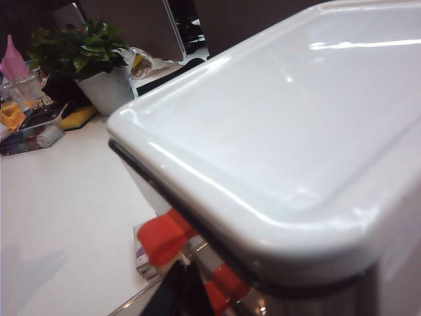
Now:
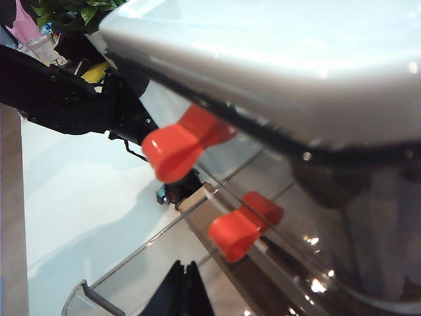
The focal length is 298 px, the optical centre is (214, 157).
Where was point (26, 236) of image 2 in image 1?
out of view
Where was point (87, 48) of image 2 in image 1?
[74, 90]
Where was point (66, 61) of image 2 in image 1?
[52, 101]
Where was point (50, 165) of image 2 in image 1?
[24, 207]
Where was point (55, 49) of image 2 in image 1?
[43, 89]
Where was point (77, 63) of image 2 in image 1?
[62, 105]
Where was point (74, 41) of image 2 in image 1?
[62, 83]
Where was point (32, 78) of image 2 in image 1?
moved
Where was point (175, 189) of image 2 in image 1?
hidden
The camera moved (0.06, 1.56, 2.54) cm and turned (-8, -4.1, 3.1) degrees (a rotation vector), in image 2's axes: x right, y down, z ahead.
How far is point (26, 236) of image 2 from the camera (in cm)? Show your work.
Same point in image 1: out of view, so can't triangulate
Depth: about 48.3 cm
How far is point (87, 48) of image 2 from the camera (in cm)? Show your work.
Same point in image 1: (74, 90)
Lens distortion: small
Without the rotation = (74, 90) rotated by (8, 4.1, -3.1) degrees = (90, 55)
Disparity in y = 55 - 48 = 7 px, too small to triangulate
Depth: about 96.8 cm
